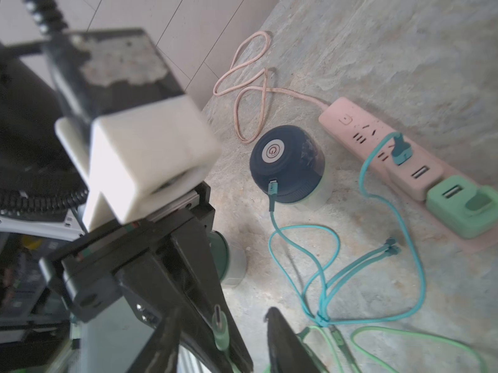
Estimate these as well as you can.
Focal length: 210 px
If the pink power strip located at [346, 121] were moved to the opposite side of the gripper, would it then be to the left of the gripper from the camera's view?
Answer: yes
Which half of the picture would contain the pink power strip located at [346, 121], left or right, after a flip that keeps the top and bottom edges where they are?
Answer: left
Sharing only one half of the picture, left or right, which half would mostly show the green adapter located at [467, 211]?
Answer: right
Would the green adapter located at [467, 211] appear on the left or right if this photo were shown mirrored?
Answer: left
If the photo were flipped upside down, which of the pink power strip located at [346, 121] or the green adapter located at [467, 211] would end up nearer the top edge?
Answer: the green adapter
